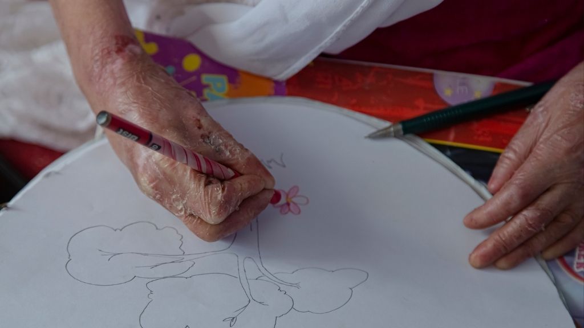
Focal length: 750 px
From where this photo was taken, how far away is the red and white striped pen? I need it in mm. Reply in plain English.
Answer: Approximately 446 mm.
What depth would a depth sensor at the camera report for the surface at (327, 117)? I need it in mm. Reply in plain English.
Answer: Maybe 597 mm.
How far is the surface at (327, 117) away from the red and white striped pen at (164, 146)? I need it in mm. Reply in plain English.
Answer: About 185 mm apart.
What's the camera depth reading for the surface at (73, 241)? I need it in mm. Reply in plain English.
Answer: It's about 507 mm away.
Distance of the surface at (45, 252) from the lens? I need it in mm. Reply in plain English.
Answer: The surface at (45, 252) sits about 500 mm away.
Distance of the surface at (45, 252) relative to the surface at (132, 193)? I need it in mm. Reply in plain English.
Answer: Around 75 mm, point to point.
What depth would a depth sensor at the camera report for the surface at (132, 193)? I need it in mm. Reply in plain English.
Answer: About 542 mm.
